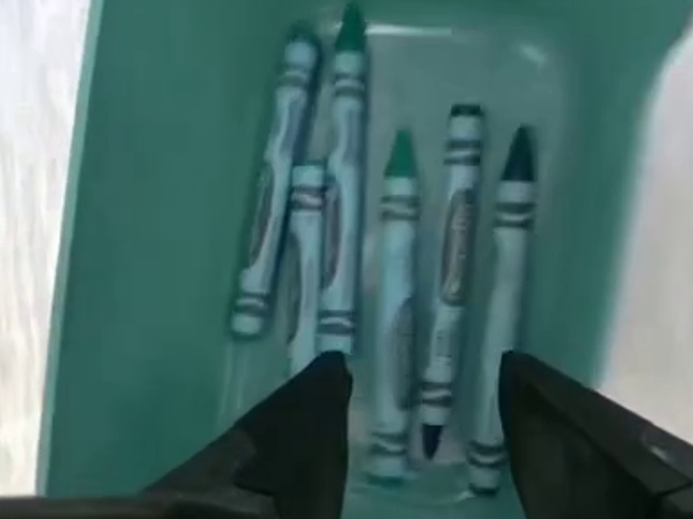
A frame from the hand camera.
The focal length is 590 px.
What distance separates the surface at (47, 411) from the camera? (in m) 0.115
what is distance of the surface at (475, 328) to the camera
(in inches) 5.9
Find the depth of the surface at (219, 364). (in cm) 16.3
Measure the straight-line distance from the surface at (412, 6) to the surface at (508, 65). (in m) 0.029
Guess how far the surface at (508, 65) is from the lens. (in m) 0.150
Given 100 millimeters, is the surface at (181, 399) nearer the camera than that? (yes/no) No.
